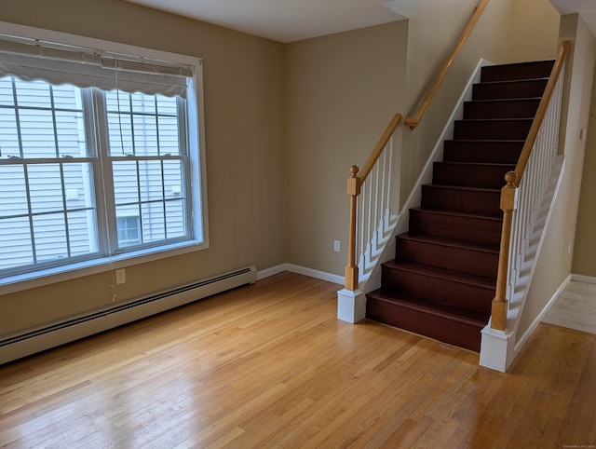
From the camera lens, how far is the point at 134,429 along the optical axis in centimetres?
210

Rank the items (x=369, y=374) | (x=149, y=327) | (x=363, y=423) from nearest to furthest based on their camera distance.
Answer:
(x=363, y=423)
(x=369, y=374)
(x=149, y=327)

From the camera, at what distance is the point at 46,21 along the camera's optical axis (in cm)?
268

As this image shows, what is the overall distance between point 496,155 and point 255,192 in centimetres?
224

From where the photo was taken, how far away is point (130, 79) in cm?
314

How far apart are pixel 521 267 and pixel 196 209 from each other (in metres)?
2.55

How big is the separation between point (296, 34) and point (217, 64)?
80cm

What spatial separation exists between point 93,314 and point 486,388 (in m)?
2.61

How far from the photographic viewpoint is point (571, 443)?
6.64ft

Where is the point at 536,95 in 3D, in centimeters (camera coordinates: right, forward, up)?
(232, 423, 125)

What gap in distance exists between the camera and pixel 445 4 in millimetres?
3896

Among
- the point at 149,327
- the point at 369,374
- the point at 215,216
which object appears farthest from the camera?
the point at 215,216

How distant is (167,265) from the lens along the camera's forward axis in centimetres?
358

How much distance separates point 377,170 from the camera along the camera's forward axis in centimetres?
371

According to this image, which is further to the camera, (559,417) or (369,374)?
(369,374)

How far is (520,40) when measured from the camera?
5.19 m

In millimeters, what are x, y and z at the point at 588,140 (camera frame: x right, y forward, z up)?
(2820, 4234, 819)

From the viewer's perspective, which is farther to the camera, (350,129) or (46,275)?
(350,129)

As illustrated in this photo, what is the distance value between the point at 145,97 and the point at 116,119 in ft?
1.00

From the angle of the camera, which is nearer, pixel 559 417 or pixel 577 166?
pixel 559 417

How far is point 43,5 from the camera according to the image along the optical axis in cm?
266

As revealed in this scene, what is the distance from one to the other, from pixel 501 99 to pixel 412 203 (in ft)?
5.31

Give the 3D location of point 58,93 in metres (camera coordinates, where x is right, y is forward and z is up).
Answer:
(-1.56, 2.83, 0.85)
